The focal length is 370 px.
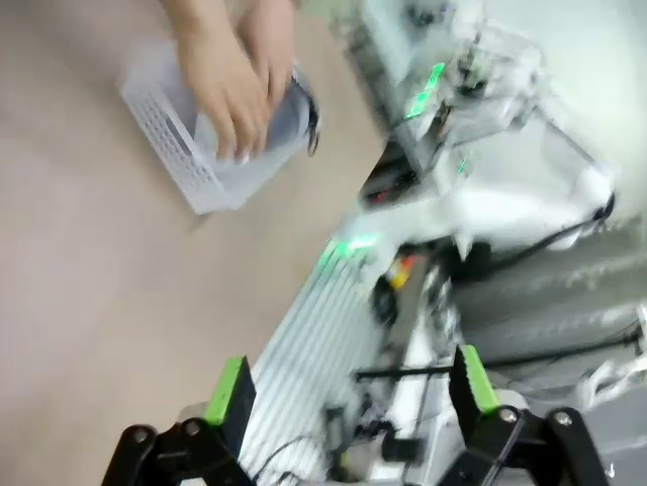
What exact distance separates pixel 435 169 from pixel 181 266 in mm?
1693

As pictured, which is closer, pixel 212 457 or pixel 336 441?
pixel 212 457

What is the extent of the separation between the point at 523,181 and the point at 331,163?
118.63 inches

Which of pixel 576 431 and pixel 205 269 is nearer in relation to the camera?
pixel 576 431

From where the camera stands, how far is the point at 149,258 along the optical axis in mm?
384

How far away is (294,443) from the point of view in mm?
696

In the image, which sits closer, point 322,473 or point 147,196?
point 147,196

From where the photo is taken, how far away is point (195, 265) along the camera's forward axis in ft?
1.44

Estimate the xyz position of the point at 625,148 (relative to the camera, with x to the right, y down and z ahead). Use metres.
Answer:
(2.677, -0.889, 2.376)

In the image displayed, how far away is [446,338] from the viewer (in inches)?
49.52

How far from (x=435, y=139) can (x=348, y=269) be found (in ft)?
4.47

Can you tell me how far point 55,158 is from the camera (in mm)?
299

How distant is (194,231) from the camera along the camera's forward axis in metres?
0.45

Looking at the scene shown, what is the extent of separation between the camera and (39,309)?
266 millimetres

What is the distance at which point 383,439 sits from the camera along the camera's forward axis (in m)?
0.83

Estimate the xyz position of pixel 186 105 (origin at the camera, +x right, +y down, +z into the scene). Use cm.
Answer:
(-19.0, -19.8, 45.9)

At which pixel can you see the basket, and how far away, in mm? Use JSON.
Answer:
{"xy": [167, 133], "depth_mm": 379}

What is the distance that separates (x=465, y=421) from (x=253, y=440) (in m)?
0.61
